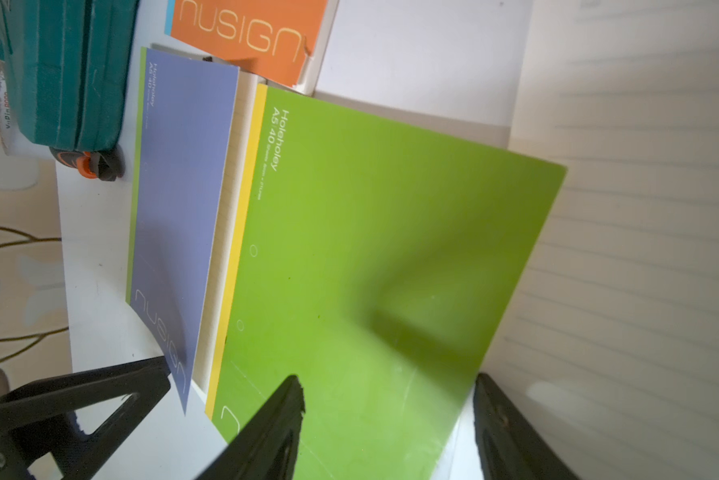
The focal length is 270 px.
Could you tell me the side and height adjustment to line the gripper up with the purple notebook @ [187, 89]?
left: 12.5 cm / up: 9.0 cm
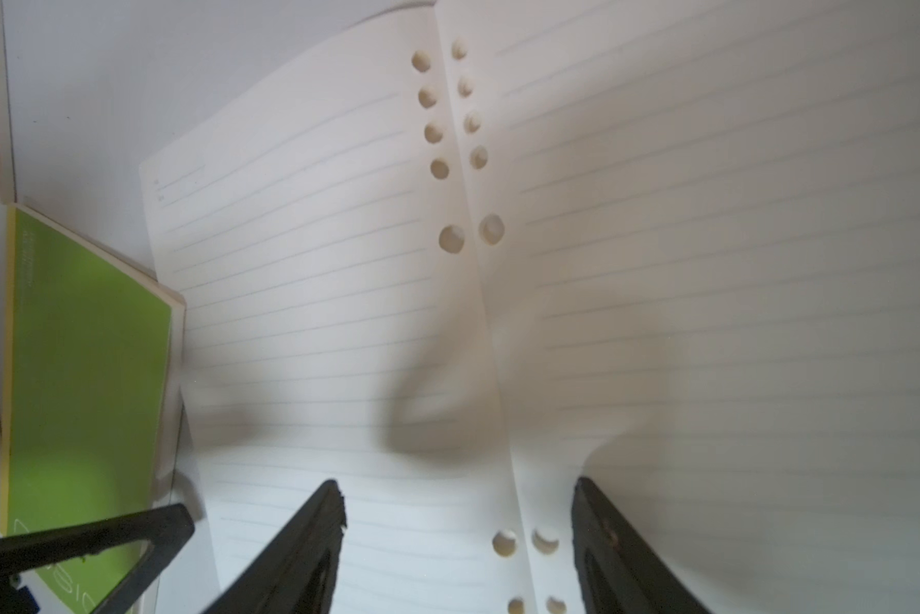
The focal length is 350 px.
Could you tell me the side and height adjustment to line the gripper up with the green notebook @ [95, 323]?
left: 17.4 cm / up: 0.5 cm
